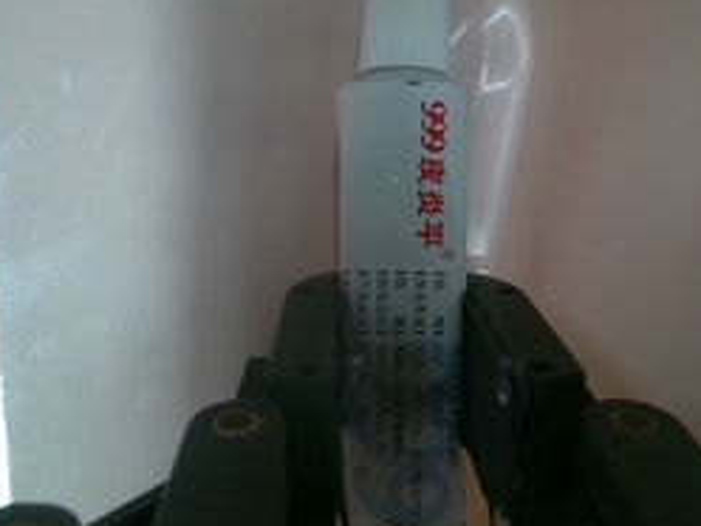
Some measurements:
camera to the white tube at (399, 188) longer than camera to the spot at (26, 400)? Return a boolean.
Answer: False
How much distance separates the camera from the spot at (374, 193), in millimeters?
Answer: Somewhere near 96 millimeters.
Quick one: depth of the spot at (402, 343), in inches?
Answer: The spot at (402, 343) sits about 3.8 inches away.
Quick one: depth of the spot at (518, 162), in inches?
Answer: Somewhere near 5.8 inches.
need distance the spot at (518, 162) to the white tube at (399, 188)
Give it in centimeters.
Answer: ~6.1 centimeters
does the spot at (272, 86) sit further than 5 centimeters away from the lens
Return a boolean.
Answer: True
